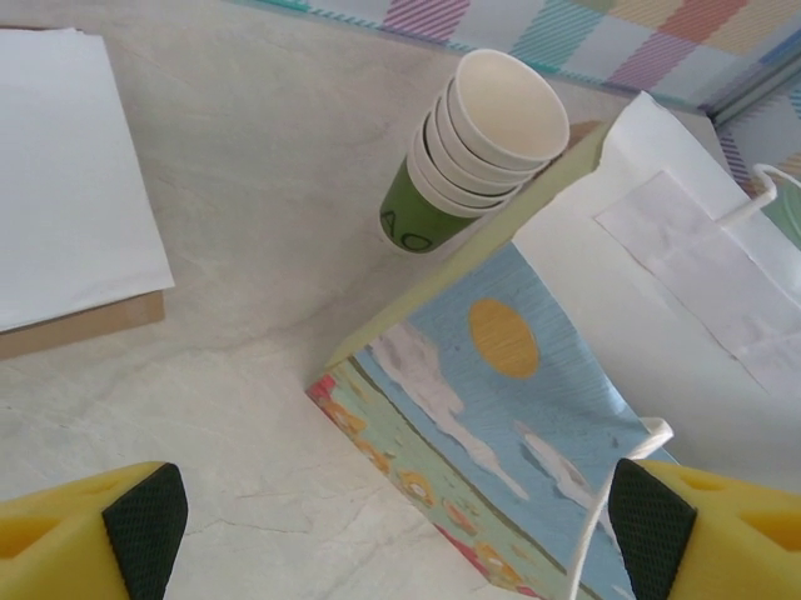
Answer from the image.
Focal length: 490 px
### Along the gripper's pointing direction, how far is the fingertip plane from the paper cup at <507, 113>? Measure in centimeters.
29.8 centimeters or so.

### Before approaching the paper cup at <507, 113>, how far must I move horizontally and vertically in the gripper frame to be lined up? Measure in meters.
To line the gripper up with the paper cup at <507, 113> in its own frame, it should move 0.080 meters to the right and 0.041 meters up.

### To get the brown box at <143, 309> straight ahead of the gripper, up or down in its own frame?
In the end effector's frame, pointing straight at the brown box at <143, 309> requires the gripper to move down.

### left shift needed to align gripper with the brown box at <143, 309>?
Yes

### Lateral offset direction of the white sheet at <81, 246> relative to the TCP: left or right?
It's left for the white sheet at <81, 246>.

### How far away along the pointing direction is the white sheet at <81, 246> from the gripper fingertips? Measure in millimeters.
Estimated 207 millimeters.

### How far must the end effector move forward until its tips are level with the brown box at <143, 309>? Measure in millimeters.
It's 216 millimeters.

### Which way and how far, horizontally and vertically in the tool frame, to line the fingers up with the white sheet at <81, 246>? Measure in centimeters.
It's 18.6 centimeters to the left and 2.5 centimeters down.

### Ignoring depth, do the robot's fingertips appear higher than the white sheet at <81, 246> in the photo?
No.

